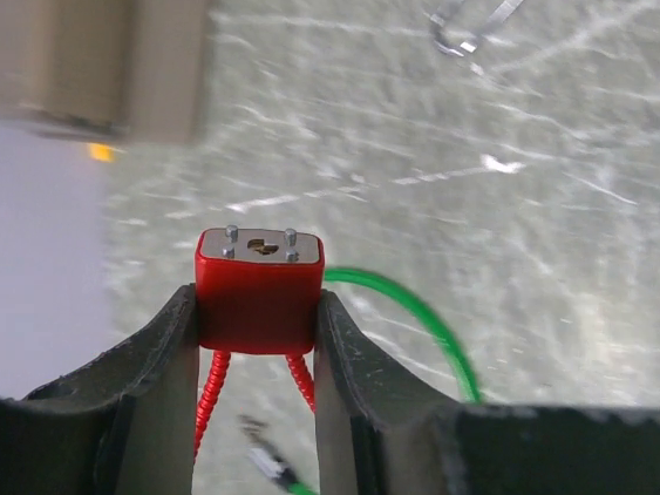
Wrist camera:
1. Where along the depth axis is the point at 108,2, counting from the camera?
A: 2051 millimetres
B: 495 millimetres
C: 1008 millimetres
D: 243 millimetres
B
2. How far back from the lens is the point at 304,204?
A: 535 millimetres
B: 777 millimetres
A
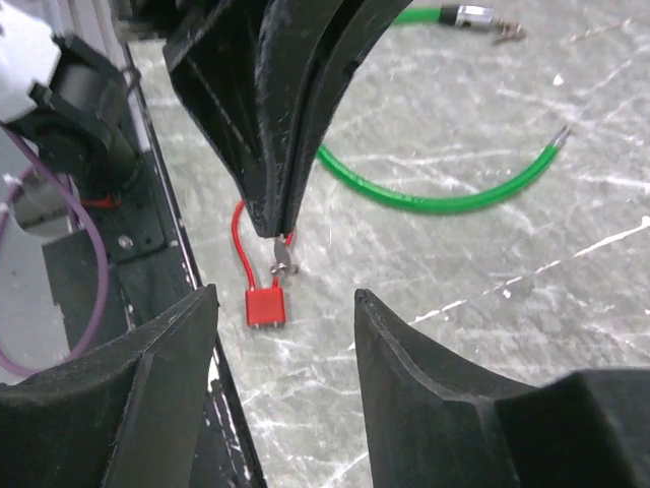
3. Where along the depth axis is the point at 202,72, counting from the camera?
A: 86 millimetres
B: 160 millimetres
B
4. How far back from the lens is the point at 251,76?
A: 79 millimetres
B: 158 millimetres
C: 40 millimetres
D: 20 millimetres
B
